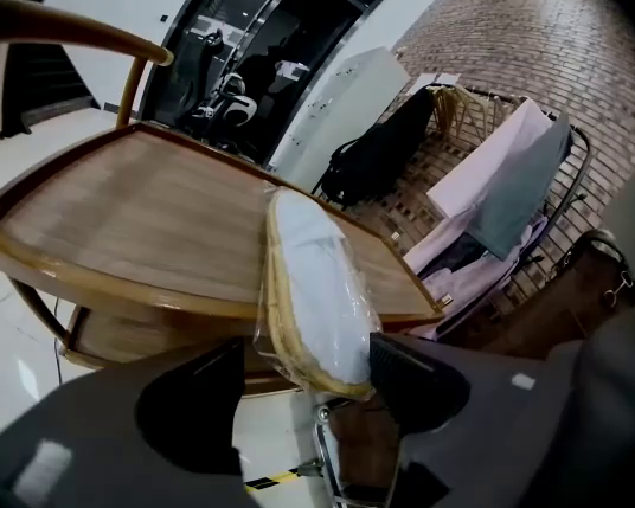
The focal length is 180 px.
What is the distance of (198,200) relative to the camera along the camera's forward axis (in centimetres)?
16.3

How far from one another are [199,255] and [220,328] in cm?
6.4

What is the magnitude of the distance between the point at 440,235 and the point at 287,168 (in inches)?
66.30

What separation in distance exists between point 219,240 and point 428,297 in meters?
0.436

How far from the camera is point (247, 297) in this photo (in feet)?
0.413

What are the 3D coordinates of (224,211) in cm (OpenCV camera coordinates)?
(-10.1, -4.7, 17.8)

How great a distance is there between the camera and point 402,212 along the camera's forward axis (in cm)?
103.9

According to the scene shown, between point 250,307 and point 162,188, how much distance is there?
0.160 metres

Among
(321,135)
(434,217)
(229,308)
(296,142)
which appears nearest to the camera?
(229,308)

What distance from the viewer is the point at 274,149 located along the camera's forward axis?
7.409ft

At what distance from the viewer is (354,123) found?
1385 millimetres

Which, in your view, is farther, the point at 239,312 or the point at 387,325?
the point at 387,325

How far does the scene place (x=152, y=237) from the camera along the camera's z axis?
0.102 metres

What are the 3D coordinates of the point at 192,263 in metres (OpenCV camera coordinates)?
(-0.090, 0.007, 0.112)

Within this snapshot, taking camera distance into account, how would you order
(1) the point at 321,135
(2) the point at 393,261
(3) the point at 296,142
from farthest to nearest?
(3) the point at 296,142
(1) the point at 321,135
(2) the point at 393,261

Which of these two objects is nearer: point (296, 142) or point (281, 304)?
point (281, 304)

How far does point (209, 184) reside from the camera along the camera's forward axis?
7.72 inches

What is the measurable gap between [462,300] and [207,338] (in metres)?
0.552

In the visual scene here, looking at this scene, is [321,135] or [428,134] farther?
[321,135]

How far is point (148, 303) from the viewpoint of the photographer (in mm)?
74

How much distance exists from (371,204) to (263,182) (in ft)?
3.712

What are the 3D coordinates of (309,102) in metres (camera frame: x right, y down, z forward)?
(-0.073, -1.976, 1.914)

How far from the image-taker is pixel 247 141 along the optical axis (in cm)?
213.7
